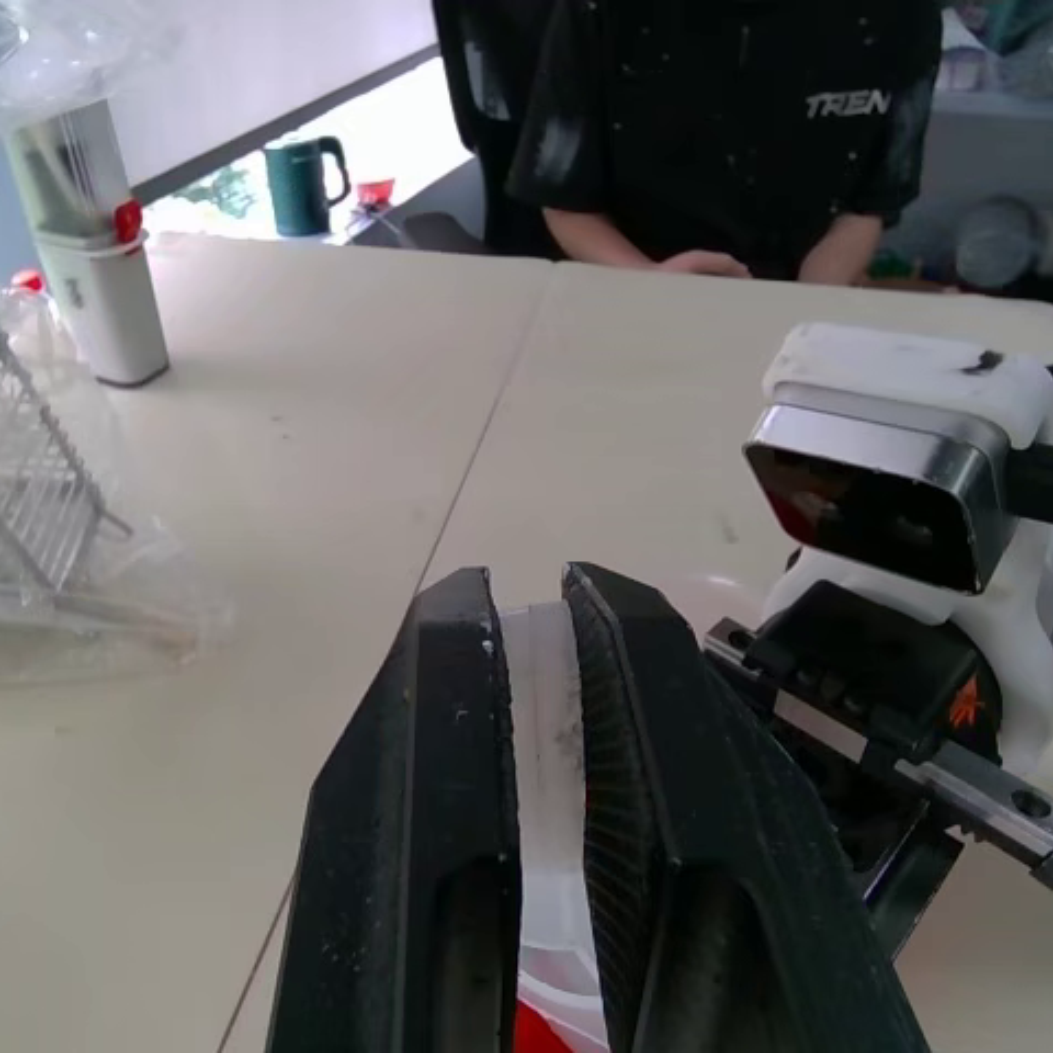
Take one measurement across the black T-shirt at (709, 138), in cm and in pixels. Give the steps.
True span ≈ 44.9 cm
Edge pixels: (523, 138), (922, 138)
Span in the image = 922 - 523 = 399 px
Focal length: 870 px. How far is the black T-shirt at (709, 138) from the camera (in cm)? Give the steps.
Depth = focal length × true span / span in the image = 870 × 44.9 / 399 = 97.9 cm
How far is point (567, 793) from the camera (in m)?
0.086
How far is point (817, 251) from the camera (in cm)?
105.1
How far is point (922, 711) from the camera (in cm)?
16.0
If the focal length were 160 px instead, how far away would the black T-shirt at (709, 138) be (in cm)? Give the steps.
Depth = focal length × true span / span in the image = 160 × 44.9 / 399 = 18.0 cm
